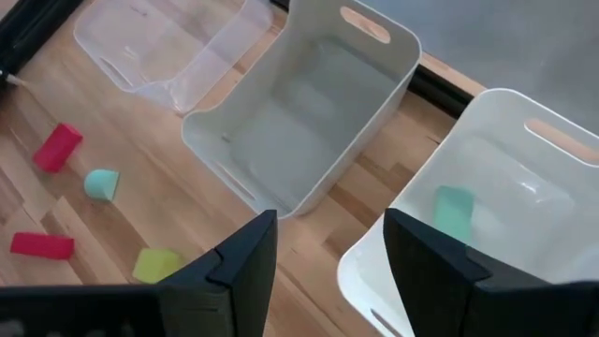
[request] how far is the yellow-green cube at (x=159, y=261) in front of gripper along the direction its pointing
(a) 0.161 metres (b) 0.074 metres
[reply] a
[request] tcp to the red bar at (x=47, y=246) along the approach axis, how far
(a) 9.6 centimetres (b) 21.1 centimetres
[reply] b
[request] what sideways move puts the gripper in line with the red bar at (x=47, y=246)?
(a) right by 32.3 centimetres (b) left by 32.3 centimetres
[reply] b
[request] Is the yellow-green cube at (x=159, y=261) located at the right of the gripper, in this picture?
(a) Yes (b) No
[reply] b
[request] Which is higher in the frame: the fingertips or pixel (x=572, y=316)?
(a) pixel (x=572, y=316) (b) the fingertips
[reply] b
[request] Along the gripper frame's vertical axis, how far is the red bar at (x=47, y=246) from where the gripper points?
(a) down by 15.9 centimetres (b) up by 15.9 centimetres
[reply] a
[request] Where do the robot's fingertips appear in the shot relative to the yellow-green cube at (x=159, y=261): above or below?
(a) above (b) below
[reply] a
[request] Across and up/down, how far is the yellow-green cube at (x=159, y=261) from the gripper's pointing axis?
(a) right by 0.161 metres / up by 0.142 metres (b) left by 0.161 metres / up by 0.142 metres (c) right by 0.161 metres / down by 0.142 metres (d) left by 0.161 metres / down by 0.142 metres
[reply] d
